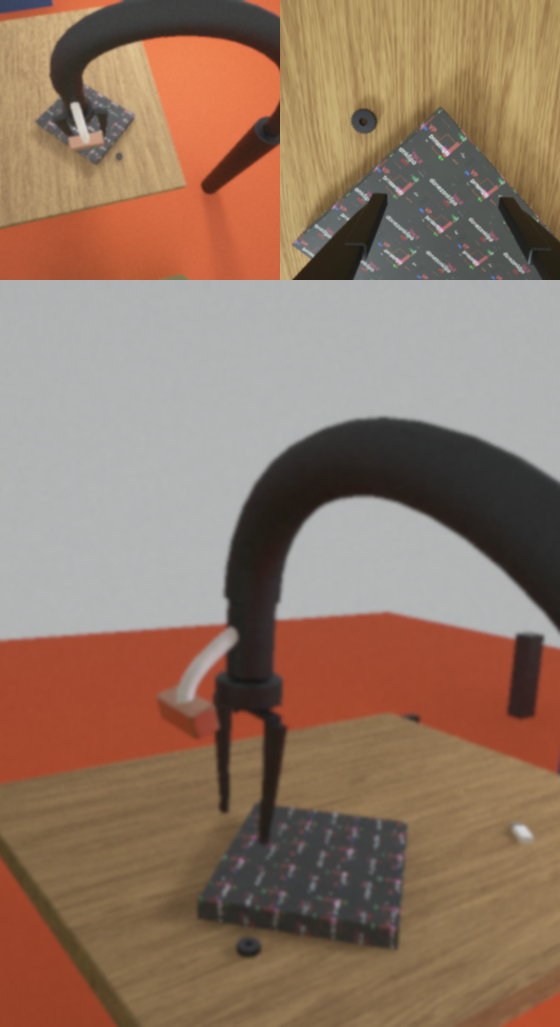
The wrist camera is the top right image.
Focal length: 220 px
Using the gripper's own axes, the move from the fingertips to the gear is 7 centimetres to the left, 3 centimetres up and 7 centimetres forward.
